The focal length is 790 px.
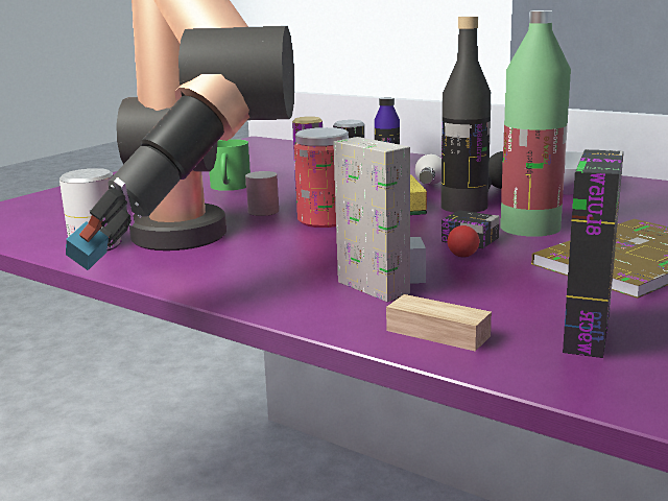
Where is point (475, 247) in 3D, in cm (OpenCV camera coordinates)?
(18.8, -0.3, 104.8)

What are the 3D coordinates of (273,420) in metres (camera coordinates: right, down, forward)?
(-0.169, 0.478, 2.220)

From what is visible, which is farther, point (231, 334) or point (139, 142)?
point (139, 142)

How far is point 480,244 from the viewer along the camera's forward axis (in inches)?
43.08

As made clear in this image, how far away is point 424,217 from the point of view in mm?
1247

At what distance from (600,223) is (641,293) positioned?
0.747 ft

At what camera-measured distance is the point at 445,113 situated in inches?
48.59

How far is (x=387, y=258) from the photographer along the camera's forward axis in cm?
90.7

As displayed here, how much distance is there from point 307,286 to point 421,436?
1056mm

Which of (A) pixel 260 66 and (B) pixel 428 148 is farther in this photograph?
(B) pixel 428 148

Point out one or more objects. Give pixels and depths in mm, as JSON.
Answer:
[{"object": "bottle", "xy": [535, 133], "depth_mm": 1091}, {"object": "jar", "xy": [316, 175], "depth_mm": 1181}, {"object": "cylinder", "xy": [262, 193], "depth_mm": 1273}, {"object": "box", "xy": [373, 216], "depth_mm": 908}]

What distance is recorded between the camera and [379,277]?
0.93 m

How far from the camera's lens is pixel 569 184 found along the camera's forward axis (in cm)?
131.5

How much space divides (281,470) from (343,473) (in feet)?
0.53

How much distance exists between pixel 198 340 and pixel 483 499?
48.76 inches

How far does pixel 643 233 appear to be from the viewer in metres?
1.09

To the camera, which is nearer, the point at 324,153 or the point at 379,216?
the point at 379,216

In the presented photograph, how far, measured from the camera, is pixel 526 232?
1.14 metres
